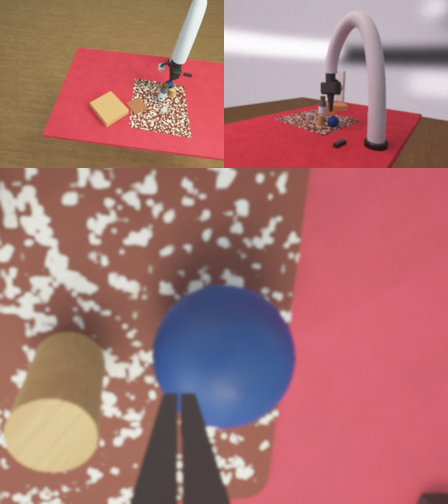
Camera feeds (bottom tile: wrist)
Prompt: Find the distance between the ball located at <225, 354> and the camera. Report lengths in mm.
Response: ~147 millimeters

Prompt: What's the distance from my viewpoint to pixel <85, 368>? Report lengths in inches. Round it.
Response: ~7 inches

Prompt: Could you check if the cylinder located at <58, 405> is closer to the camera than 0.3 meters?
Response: Yes

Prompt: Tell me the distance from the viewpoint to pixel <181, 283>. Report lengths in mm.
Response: ~188 millimeters

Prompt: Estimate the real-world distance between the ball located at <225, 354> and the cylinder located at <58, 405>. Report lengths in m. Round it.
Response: ~0.06 meters

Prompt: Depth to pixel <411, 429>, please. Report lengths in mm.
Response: ~256 millimeters

